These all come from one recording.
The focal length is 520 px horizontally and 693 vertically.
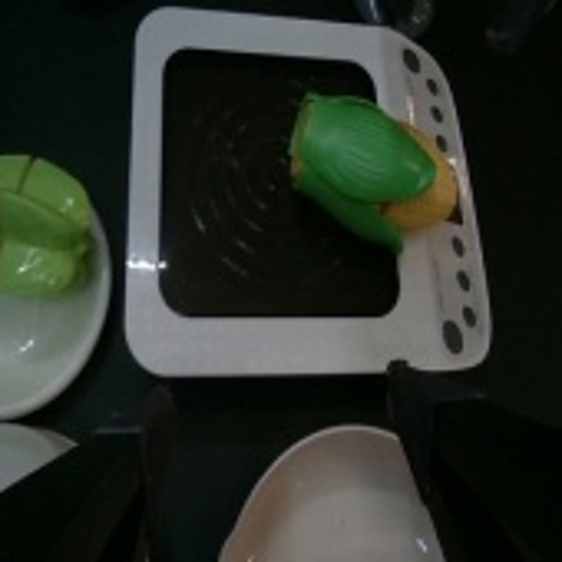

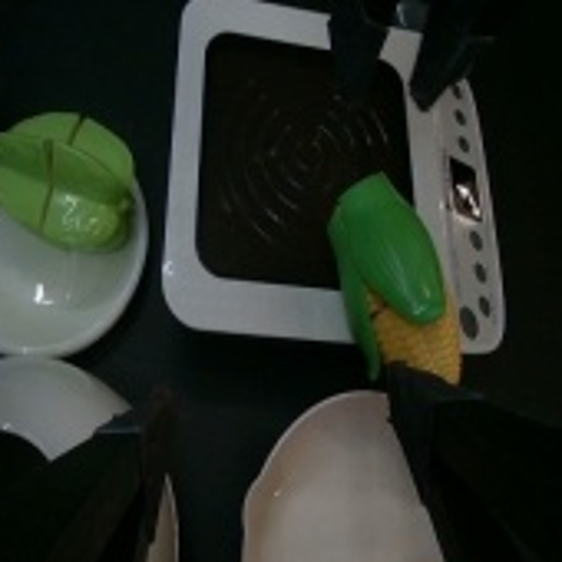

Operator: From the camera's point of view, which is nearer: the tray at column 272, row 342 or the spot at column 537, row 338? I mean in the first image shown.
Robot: the tray at column 272, row 342
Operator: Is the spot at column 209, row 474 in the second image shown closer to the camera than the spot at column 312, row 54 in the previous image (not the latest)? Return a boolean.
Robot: true
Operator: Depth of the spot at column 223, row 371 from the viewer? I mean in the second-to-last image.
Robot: 9.0 in
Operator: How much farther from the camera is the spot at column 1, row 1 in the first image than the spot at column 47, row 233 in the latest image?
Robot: 2.6 in
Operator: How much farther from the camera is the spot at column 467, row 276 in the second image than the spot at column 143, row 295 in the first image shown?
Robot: 2.4 in
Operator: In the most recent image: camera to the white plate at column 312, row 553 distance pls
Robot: 9.5 in
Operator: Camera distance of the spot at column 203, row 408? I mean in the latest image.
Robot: 10.2 in
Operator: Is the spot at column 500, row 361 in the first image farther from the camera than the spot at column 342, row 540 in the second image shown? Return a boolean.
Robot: true
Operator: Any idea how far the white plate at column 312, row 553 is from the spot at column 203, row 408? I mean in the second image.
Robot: 3.0 in
